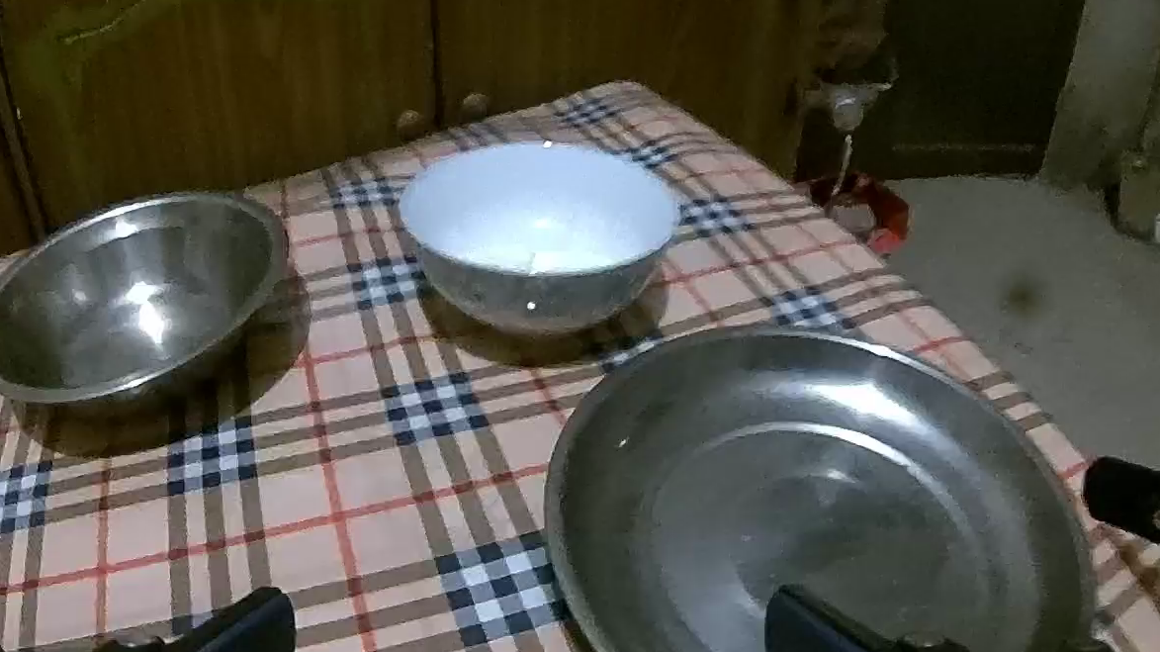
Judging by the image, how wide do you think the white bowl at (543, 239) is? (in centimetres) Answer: My estimate is 12.0cm.
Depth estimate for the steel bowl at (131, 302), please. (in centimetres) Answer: Close to 36.0cm.
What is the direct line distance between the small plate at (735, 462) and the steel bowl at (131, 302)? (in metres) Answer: Best guess: 0.322m.
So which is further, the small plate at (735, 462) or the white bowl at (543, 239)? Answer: The white bowl is deeper.
